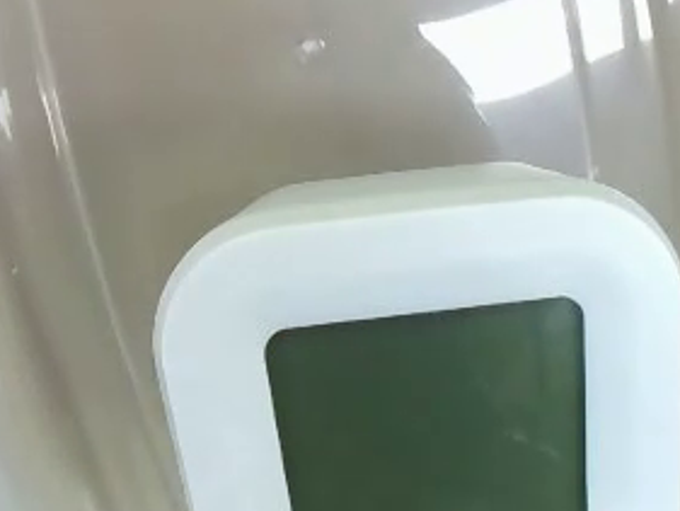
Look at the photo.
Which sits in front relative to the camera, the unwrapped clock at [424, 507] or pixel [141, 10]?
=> unwrapped clock at [424, 507]
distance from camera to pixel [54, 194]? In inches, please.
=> 7.7
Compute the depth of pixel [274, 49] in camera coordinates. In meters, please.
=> 0.191
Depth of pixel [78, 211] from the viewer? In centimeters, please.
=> 19.9
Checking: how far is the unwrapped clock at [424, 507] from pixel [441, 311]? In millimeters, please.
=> 26
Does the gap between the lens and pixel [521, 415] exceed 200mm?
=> no
